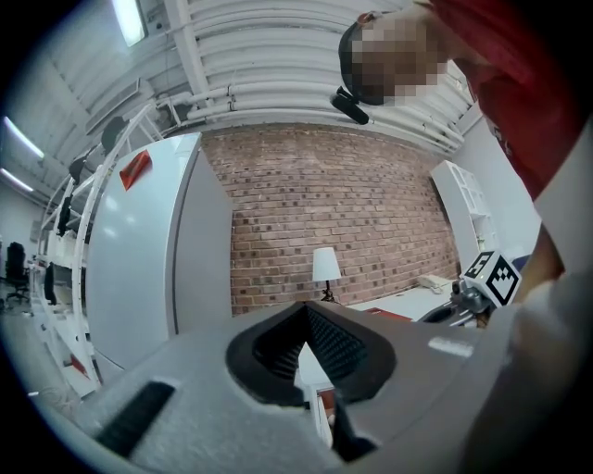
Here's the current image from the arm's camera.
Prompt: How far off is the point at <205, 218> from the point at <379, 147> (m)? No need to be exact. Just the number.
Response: 1.76

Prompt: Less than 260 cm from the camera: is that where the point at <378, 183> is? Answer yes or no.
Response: Yes

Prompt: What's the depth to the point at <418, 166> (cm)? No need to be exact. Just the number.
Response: 130

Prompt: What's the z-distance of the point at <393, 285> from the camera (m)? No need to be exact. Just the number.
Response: 0.90

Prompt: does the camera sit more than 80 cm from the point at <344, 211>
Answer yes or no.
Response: Yes

